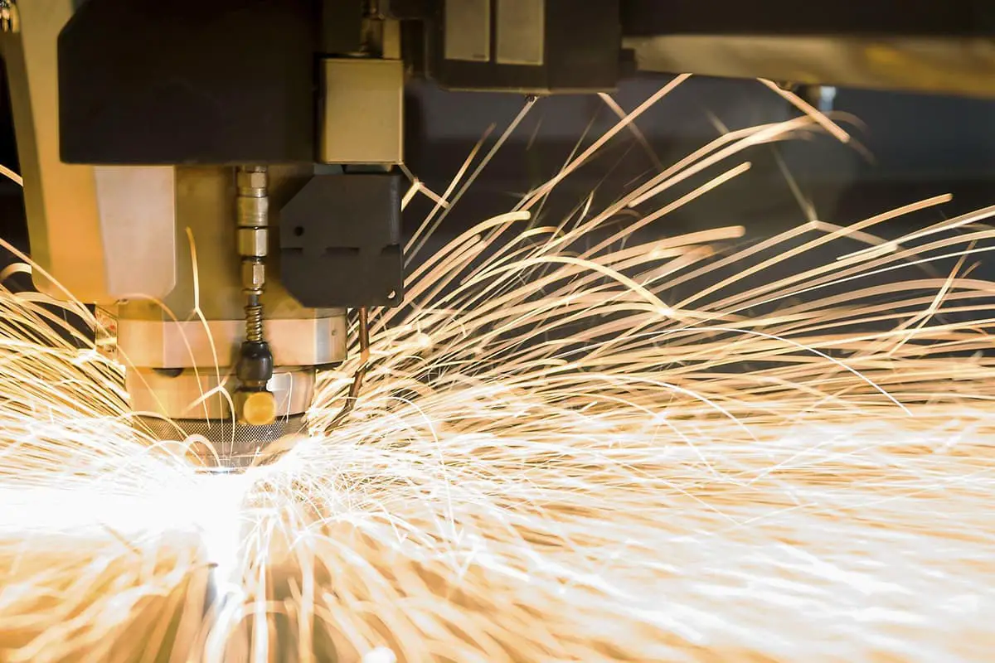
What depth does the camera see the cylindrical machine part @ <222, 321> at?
around 76.3 centimeters
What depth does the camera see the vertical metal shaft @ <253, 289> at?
around 75.2 centimeters
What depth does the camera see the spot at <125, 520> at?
around 86.4 centimeters
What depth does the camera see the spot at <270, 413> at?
around 77.0 centimeters
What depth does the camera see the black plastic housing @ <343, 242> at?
around 75.5 centimeters
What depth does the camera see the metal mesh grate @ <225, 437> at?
around 77.3 centimeters
